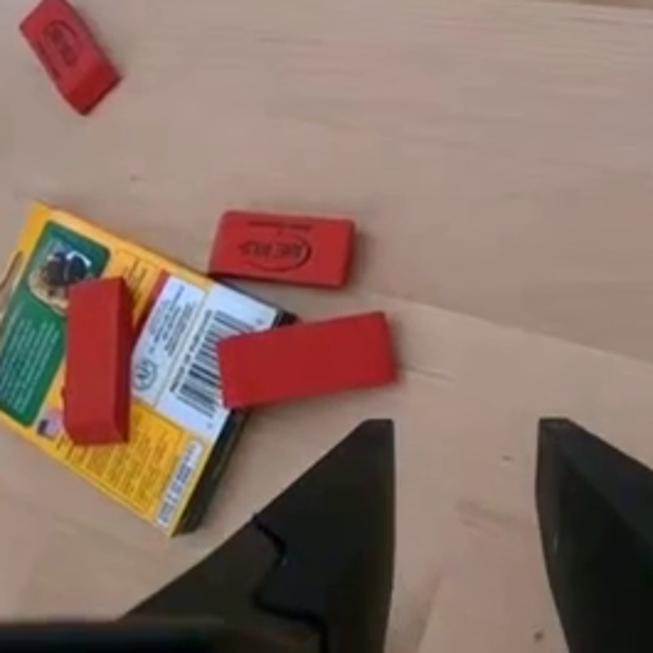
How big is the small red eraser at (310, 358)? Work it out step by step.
Actual size ≈ 4.8 cm
Edge pixels: (223, 373), (391, 346)
Size in the image = √((391 - 223)² + (373 - 346)²) = 170 px
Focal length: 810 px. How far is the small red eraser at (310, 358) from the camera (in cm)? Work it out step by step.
Distance from the camera = focal length × actual size / size in the image = 810 × 4.8 / 170 = 22.9 cm
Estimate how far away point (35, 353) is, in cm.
25.9
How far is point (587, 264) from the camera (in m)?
0.210
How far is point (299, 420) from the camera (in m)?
0.232
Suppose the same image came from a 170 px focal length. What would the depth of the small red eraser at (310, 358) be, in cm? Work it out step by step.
Distance from the camera = focal length × actual size / size in the image = 170 × 4.8 / 170 = 4.8 cm
